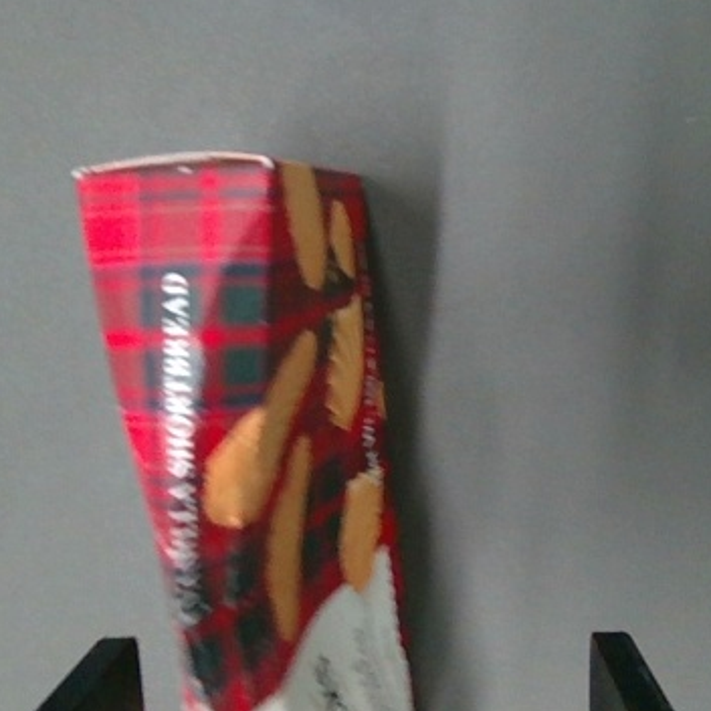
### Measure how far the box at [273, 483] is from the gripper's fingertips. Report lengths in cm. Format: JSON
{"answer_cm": 4.1}

